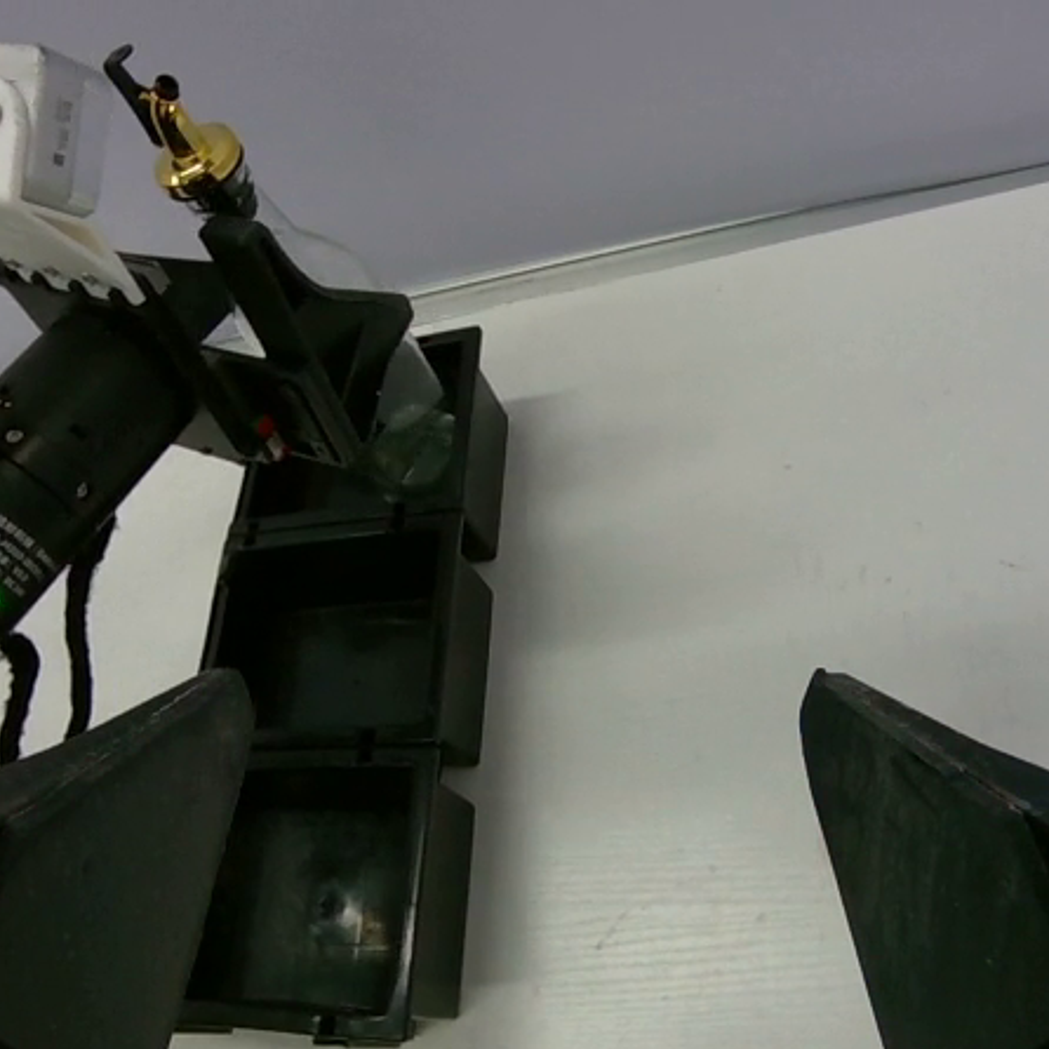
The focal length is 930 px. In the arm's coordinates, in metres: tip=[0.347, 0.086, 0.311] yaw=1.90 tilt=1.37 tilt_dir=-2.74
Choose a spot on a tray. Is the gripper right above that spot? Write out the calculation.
Tray: pixel (457, 683)
Where the gripper would land: (750, 930)
Offset right in the picture: about -0.121 m
Offset up in the picture: about 0.110 m
Picture right, in the arm's axes = (cos(yaw), sin(yaw)) = (cos(1.90), sin(1.90)) = (-0.323, 0.946)
Picture up, in the arm's axes = (-sin(yaw), cos(yaw)) = (-0.946, -0.323)
Move = offset right * picture right + offset up * picture up = -0.121 * (-0.323, 0.946) + 0.110 * (-0.946, -0.323) = (-0.065, -0.150) m
Goal = tip + move = (0.347, 0.086) + (-0.065, -0.150) = (0.282, -0.064) m
Distance to move = sqrt((-0.065)^2 + (-0.150)^2) = 0.163 m
Lined up (within 0.02 m)? 0.163 >= 0.02, so no
